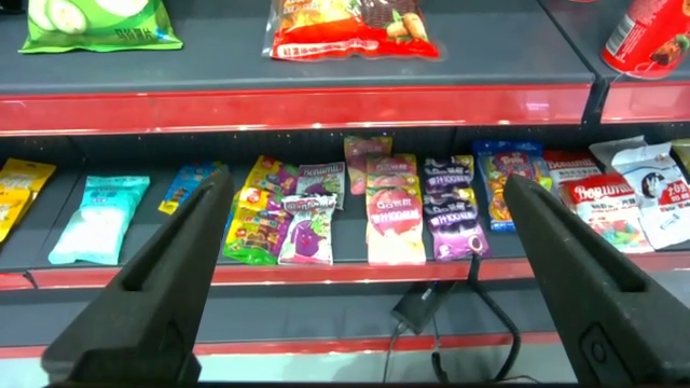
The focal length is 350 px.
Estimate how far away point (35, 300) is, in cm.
103.8
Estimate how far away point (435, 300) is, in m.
0.990
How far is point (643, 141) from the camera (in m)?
0.836
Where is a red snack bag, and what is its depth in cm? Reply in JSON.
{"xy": [325, 28], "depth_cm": 36.0}
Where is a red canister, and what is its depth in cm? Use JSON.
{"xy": [648, 44], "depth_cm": 33.3}
